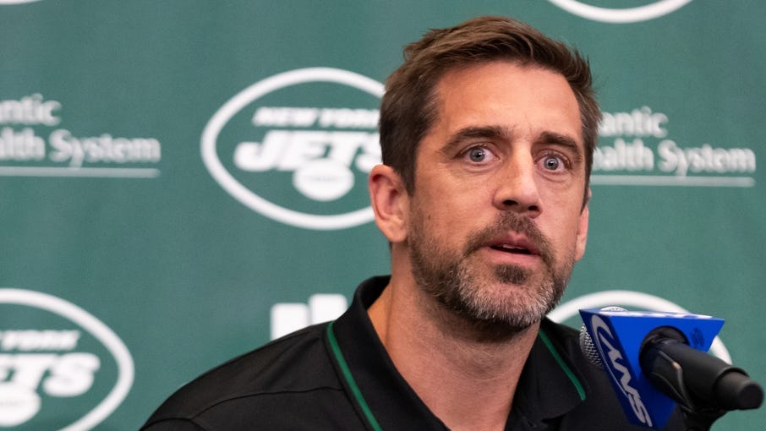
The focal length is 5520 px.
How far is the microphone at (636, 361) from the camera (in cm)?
402.4
